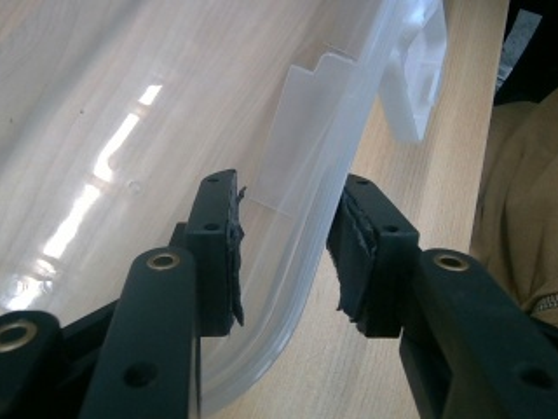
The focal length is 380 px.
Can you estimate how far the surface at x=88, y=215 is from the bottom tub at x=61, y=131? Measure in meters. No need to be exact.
0.05 meters
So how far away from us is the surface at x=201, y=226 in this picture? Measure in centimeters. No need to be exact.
8 centimeters
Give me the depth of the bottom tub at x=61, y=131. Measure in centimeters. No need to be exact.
19 centimeters
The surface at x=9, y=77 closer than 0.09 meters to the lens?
no
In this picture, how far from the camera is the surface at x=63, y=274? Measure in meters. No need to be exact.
0.16 meters
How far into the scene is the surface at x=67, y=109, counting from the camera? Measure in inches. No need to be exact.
8 inches
